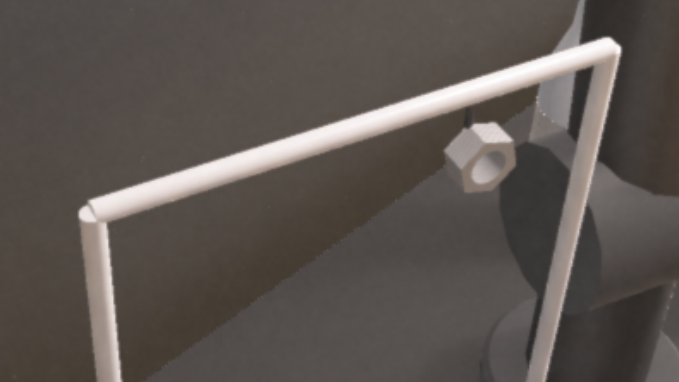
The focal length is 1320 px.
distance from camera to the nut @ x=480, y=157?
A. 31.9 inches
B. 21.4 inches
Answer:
B.
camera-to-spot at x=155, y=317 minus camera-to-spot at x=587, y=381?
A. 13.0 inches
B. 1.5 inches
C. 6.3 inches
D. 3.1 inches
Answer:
A.
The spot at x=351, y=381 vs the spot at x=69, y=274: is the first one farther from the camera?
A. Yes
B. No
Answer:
B.
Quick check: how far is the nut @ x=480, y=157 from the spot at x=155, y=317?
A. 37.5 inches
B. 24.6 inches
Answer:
B.
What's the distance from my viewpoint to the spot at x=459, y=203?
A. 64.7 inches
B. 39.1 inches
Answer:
B.
